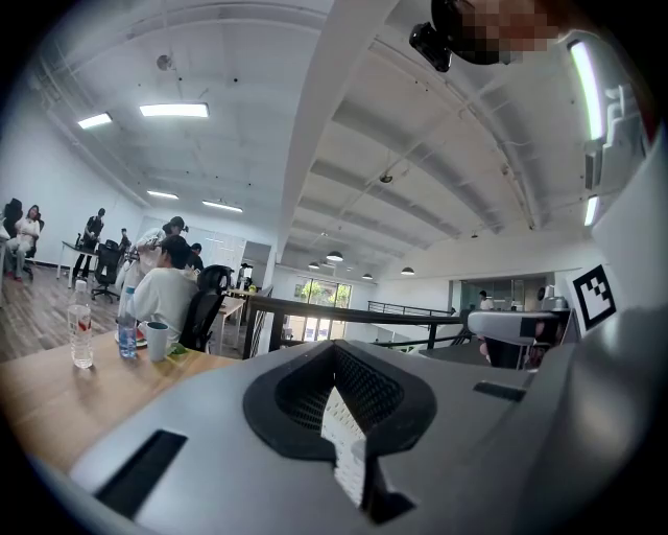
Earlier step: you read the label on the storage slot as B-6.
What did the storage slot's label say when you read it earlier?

The storage slot's label said B-6.

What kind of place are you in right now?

I'm in a bright indoor office space with white walls and a high white ceiling.

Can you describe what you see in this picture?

A wide fisheye view of a bright, white open-plan office shows several people around desks on the left, bottles and a mug on a wooden table, a dark railing in the middle, and a grey device with a black funnel-like part in the foreground.

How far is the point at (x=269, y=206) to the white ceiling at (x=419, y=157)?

4.56 metres

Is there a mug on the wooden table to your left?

Yes, there is a mug on the wooden table, next to the bottles.

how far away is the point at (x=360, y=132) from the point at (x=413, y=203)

2.48 metres

